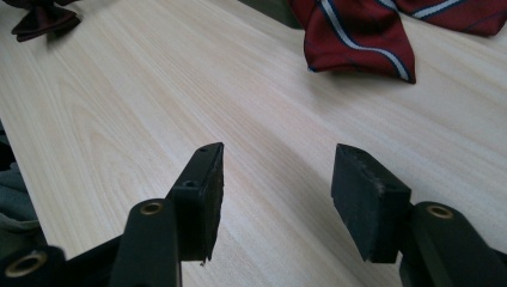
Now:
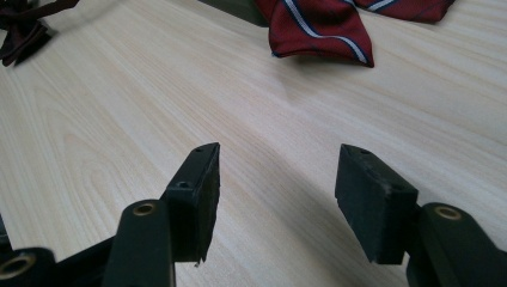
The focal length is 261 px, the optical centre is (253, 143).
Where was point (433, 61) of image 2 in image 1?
[483, 81]
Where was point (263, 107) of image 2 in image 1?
[294, 119]
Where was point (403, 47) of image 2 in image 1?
[449, 62]
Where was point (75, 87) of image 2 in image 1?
[99, 83]
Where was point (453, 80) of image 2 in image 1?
[505, 105]
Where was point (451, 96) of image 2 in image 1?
[501, 123]
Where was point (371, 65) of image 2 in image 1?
[412, 81]
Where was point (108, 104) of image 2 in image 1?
[133, 104]
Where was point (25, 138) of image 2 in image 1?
[53, 133]
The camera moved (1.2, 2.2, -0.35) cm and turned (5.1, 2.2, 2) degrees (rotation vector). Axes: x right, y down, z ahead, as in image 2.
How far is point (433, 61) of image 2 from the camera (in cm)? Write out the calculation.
In image 1: (483, 81)
Lens distortion: small
Without the rotation = (483, 81) rotated by (-5.1, -2.2, -2) degrees = (460, 99)
Parallax in y = 99 - 61 = 38 px
Pixels from centre = 99 - 143 = -44 px
Depth = (focal length × move down - pixels from centre × move ahead) / parallax = (261 × 2.2 - (-44) × (-0.35)) / 38 = (574.2 - 15.4) / 38 = 558.8 / 38 = 14.7 cm
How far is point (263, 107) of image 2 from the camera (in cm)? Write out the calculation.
In image 1: (294, 119)
Lens distortion: small
Without the rotation = (294, 119) rotated by (-5.1, -2.2, -2) degrees = (283, 141)
Parallax in y = 141 - 107 = 34 px
Pixels from centre = 141 - 143 = -2 px
Depth = (focal length × move down - pixels from centre × move ahead) / parallax = (261 × 2.2 - (-2) × (-0.35)) / 34 = (574.2 - 0.7) / 34 = 573.5 / 34 = 16.9 cm
